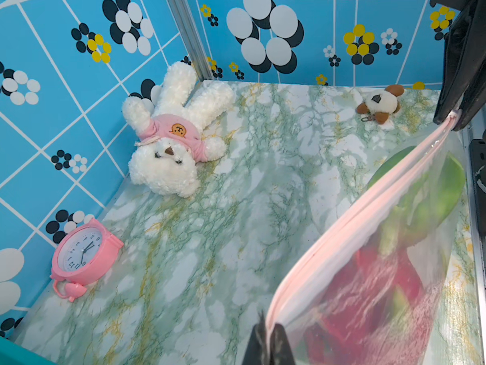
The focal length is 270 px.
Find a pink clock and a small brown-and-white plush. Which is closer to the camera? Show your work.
Pink clock: pixel (88, 249), depth ≈ 52.0 cm
Small brown-and-white plush: pixel (382, 104), depth ≈ 60.8 cm
Compare the depths: 52.0 < 60.8
Closer: pink clock
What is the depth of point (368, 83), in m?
0.763
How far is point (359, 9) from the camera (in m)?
0.638
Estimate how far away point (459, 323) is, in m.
0.371
